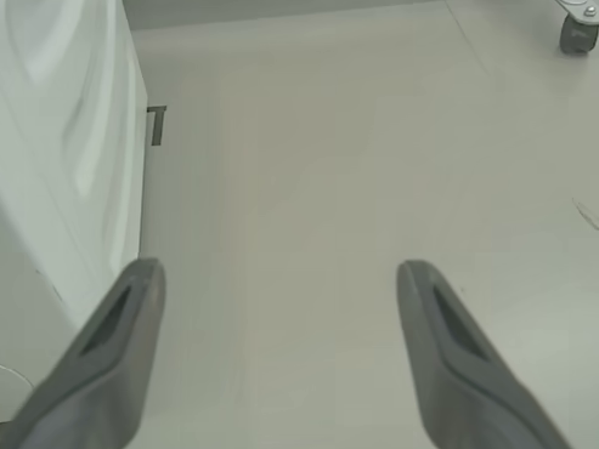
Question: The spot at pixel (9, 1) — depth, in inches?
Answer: 12.9 inches.

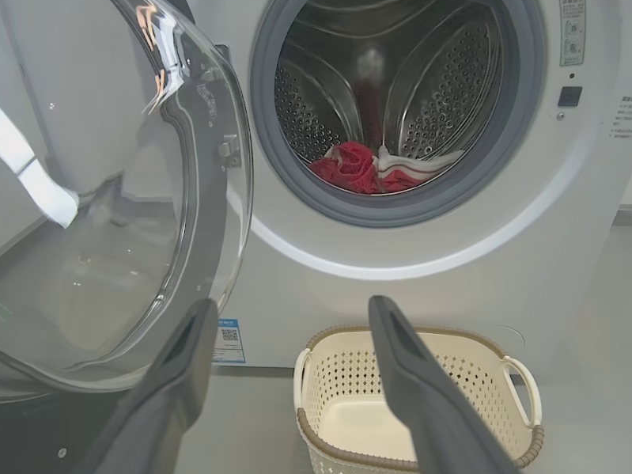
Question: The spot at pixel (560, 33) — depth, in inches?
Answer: 15.6 inches.

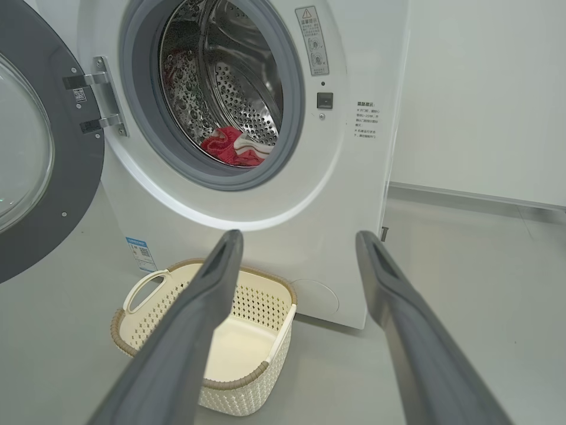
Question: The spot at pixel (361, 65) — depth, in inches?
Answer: 13.6 inches.

